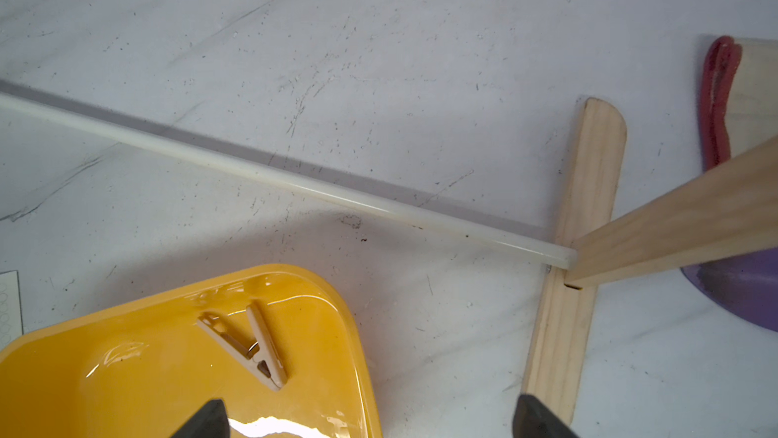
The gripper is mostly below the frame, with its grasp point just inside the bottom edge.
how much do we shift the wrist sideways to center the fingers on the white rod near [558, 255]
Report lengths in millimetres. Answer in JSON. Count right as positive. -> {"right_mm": 124}
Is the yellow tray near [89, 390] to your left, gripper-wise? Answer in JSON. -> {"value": true}
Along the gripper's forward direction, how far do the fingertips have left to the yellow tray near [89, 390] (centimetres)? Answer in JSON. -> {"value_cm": 11.1}
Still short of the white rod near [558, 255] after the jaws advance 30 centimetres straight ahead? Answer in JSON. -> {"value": false}
